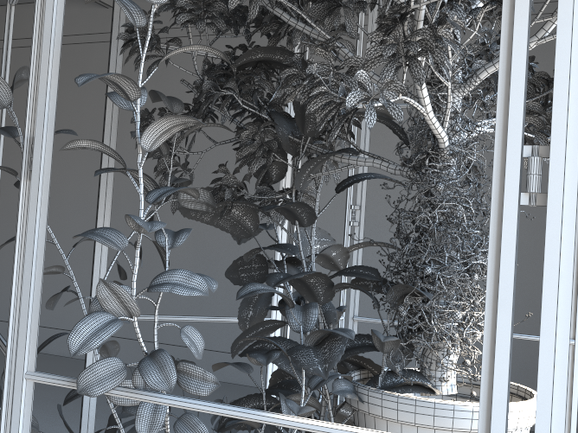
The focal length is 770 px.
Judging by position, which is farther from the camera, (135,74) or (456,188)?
(135,74)

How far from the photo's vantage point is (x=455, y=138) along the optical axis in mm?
2353

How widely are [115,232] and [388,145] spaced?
6140 mm

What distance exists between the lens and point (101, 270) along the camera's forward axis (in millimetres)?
2965

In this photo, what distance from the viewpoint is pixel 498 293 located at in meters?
1.38

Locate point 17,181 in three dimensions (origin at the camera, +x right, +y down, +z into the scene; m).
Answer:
(-0.77, -0.10, 2.16)

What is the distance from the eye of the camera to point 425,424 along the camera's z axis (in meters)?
2.11

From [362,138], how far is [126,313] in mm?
2623

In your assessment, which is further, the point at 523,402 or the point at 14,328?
the point at 523,402

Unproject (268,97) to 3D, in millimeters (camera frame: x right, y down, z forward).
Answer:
(-76, -445, 2860)

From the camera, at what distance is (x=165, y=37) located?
8.71 m

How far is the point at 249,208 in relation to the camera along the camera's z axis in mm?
2670

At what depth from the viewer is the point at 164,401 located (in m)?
1.65

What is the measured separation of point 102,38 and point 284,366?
7.59 metres

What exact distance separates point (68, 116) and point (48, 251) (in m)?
1.66

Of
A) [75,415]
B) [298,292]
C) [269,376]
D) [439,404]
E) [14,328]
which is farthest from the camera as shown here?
[75,415]

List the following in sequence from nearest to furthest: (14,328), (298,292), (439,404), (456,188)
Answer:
1. (14,328)
2. (439,404)
3. (456,188)
4. (298,292)

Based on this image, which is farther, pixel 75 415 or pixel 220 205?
pixel 75 415

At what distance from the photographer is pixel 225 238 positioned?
8.24m

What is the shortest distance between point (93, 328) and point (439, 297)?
107cm

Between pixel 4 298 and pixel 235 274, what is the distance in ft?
24.1

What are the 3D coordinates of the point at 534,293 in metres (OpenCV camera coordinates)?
(2.20, 0.69, 6.96)

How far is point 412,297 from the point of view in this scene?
88.4 inches
